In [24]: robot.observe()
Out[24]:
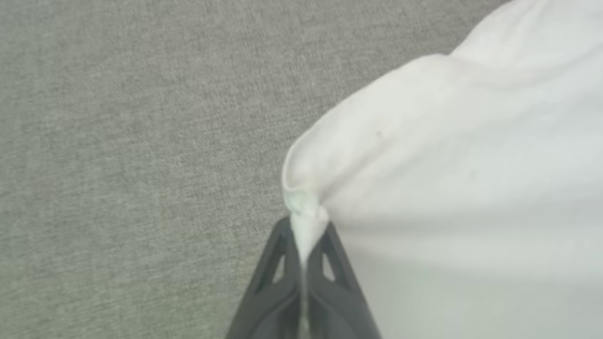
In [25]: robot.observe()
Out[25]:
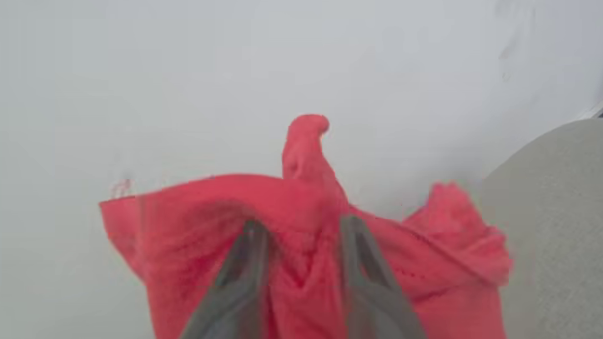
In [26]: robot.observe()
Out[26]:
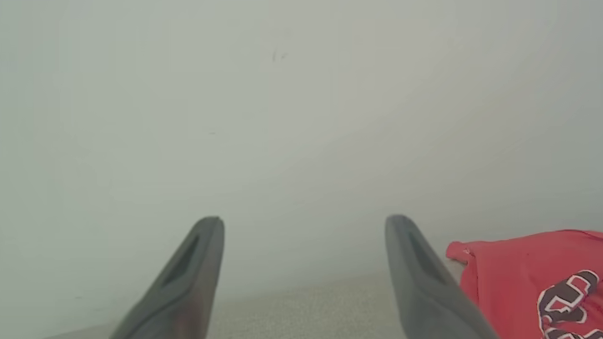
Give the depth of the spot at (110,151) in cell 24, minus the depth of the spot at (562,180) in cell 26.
-47.6 centimeters
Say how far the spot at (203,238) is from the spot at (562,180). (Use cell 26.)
69.8 centimeters
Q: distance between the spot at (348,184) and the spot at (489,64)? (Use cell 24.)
6.9 centimeters
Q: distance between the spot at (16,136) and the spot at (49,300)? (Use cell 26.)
26.3 centimeters
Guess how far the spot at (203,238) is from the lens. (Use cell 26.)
9.3 centimeters
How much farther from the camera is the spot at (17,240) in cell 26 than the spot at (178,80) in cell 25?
31.8 centimeters
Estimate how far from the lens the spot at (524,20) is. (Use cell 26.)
56.3 centimeters
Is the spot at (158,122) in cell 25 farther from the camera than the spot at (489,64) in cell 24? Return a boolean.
true
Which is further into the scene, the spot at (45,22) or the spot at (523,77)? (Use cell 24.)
the spot at (45,22)
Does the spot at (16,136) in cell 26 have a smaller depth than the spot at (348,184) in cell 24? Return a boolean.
false
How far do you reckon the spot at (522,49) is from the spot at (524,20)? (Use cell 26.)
3.9 centimeters
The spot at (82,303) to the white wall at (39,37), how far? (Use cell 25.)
20.2 centimeters
